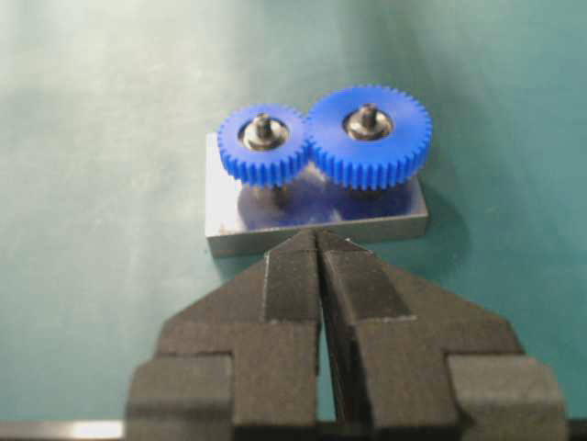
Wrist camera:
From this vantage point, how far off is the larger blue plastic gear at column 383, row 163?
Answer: Around 37 centimetres.
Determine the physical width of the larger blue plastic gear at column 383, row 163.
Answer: I'd estimate 8 centimetres.
